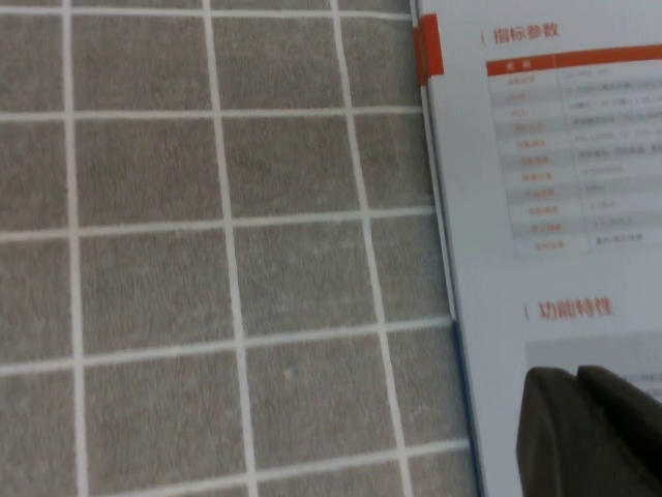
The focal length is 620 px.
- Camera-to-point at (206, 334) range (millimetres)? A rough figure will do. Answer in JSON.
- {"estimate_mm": 212}
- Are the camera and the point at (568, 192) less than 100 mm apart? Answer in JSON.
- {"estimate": false}
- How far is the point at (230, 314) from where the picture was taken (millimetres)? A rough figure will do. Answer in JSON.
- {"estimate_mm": 216}
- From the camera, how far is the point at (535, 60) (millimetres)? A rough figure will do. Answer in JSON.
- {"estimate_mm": 251}
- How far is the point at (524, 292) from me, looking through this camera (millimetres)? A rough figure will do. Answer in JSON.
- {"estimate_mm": 226}
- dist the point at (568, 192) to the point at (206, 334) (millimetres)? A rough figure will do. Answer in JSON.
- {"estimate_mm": 142}
